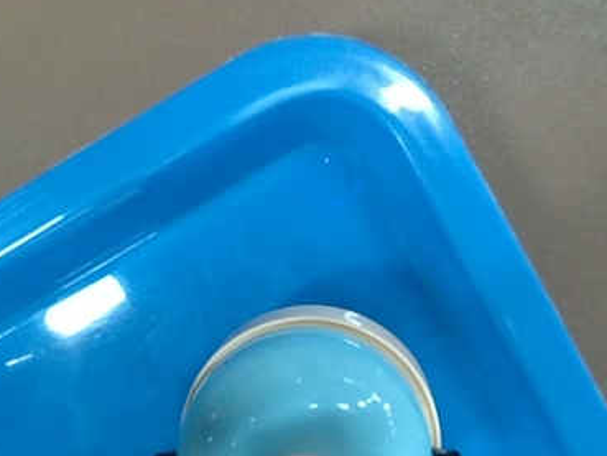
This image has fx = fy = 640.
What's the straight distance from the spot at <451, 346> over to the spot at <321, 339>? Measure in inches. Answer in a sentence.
Measured in 3D, the distance from the spot at <451, 346> to the spot at <321, 339> is 2.4in.
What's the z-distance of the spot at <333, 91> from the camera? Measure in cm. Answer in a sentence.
The spot at <333, 91> appears at a camera distance of 14.9cm.
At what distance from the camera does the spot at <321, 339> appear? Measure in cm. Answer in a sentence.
The camera is separated from the spot at <321, 339> by 13.8cm.
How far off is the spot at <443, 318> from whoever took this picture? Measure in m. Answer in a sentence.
From where the picture was taken, the spot at <443, 318> is about 0.182m away.
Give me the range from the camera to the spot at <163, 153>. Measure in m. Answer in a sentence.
The range from the camera to the spot at <163, 153> is 0.152m.
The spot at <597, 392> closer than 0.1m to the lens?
no
